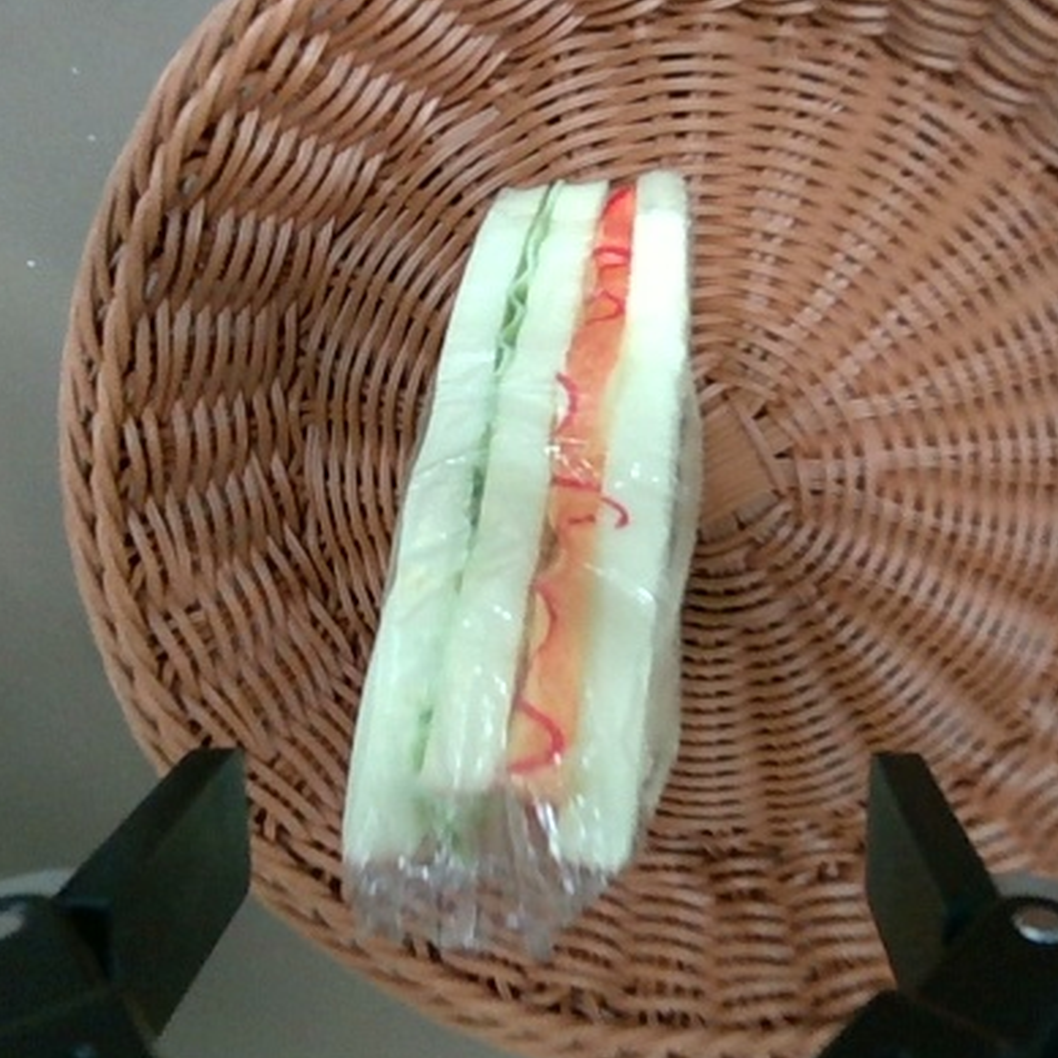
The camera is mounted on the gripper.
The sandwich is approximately 5 centimeters in width.
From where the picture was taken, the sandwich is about 19 centimeters away.
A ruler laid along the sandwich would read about 15 centimeters.
